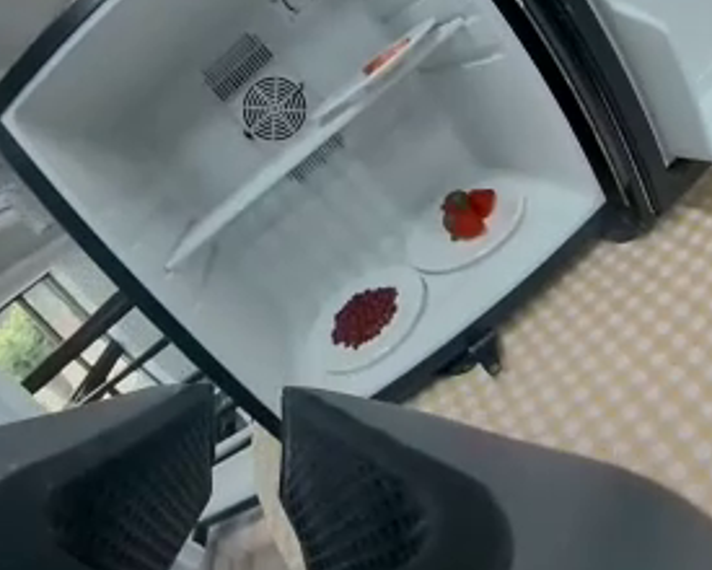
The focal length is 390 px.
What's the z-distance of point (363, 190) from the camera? 52.3 centimetres
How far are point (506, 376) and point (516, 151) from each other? 24.1 centimetres
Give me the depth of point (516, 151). 43.3 centimetres
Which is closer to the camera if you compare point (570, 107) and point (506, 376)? point (570, 107)
